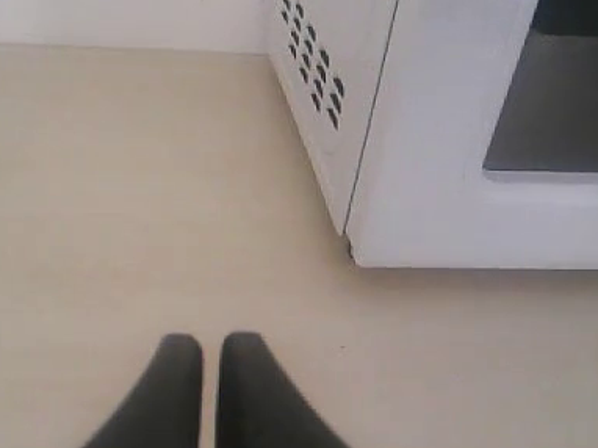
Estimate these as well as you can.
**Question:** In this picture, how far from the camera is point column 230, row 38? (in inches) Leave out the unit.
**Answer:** 25.3

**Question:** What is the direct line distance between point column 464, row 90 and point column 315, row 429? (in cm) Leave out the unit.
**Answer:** 29.3

